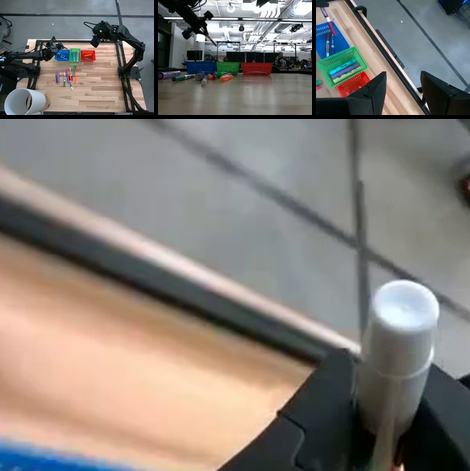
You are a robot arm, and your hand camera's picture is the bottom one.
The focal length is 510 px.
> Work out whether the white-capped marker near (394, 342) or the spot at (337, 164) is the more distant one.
spot at (337, 164)
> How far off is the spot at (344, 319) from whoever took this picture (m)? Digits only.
1.851
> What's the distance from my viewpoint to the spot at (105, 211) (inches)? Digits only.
58.0
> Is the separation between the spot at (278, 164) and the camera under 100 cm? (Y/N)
N
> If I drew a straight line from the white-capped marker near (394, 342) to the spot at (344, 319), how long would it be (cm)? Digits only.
182.5
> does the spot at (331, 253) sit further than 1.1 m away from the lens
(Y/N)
Y
